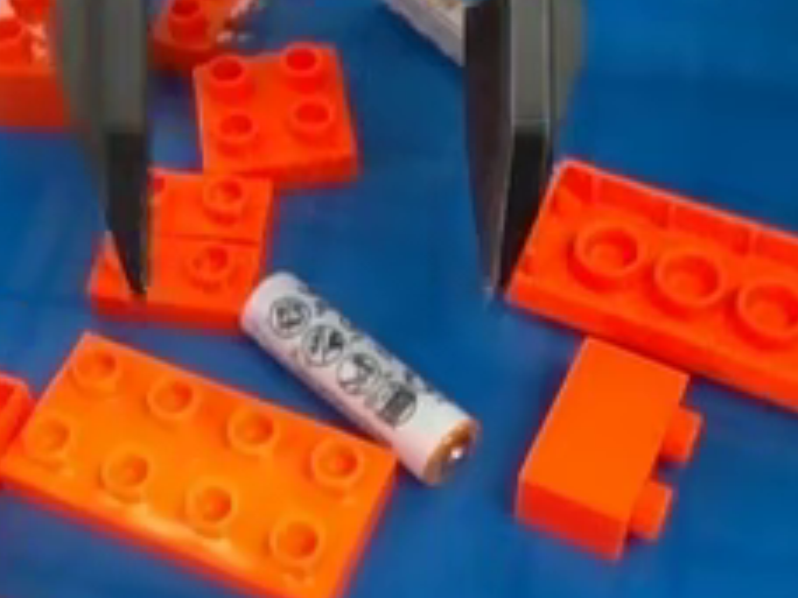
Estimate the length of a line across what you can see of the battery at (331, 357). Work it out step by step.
Real size ≈ 4.6 cm
Opposite edges: (252, 293), (456, 458)
Size in the image = √((456 - 252)² + (458 - 293)²) = 262 px
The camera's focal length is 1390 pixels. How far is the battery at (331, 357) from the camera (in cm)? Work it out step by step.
Distance from the camera = focal length · real size / size in the image = 1390 · 4.6 / 262 = 24.4 cm
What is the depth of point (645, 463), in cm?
21.7
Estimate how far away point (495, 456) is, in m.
0.232
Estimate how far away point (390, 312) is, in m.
0.252
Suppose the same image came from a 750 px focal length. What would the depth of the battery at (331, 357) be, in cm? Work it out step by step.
Distance from the camera = focal length · real size / size in the image = 750 · 4.6 / 262 = 13.2 cm
